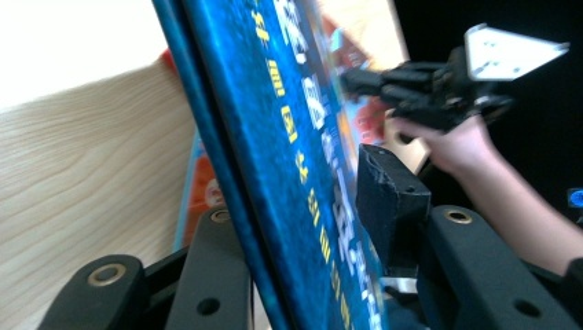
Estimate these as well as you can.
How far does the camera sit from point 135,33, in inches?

7.6 inches

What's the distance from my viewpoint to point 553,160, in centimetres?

111.2 centimetres

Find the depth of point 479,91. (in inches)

10.7 inches

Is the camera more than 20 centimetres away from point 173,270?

Nope

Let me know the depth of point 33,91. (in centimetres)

15.5 centimetres

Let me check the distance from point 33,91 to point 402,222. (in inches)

7.4 inches

